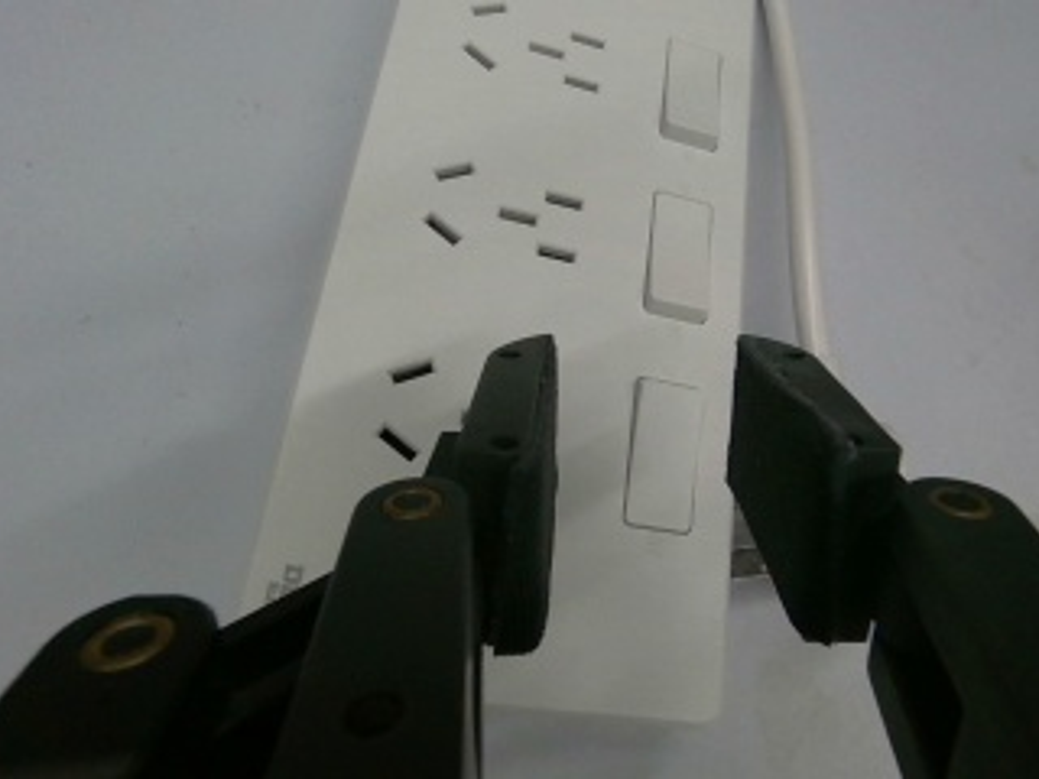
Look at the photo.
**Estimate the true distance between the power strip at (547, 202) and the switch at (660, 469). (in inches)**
2.4 inches

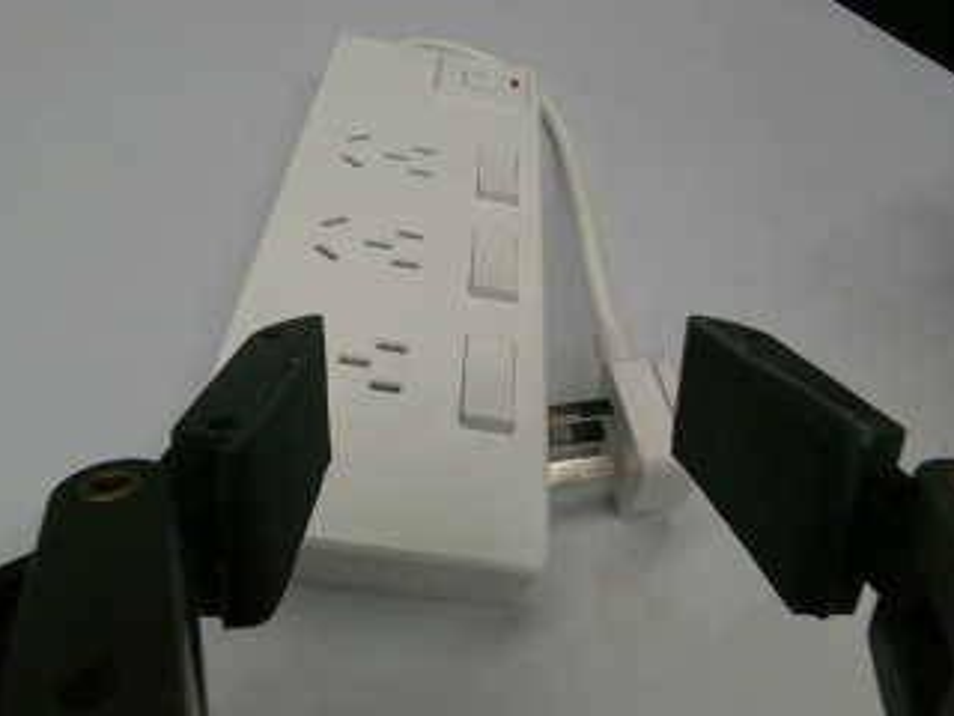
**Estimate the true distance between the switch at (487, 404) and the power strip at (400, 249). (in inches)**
2.4 inches

